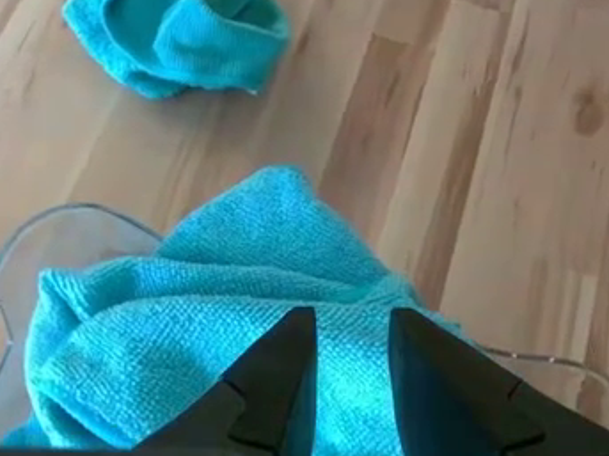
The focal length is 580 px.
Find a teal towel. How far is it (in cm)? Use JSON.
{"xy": [173, 20], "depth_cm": 30.3}
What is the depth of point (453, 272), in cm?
33.9
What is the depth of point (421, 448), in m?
0.082
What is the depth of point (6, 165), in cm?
33.7
